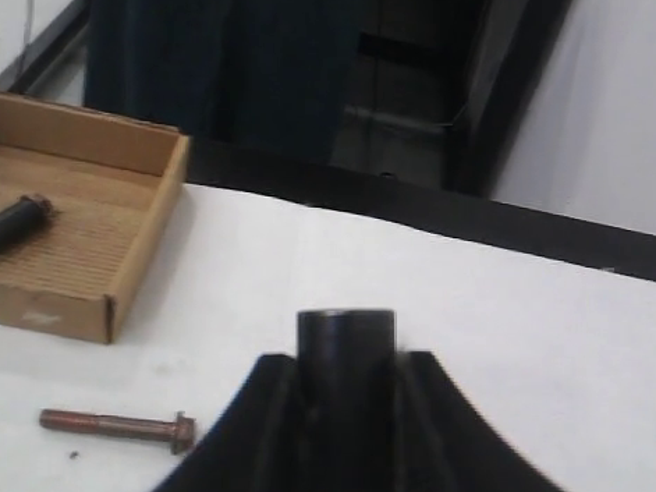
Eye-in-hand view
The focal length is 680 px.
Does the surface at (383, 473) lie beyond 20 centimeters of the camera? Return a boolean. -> False
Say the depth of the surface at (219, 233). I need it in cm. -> Around 45.8 centimeters.
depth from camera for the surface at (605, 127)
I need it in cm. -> About 95.1 centimeters from the camera.
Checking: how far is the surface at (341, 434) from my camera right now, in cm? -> Around 10.8 centimeters.
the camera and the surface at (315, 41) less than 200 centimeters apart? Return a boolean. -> True
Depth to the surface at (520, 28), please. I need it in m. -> 1.230 meters from the camera.
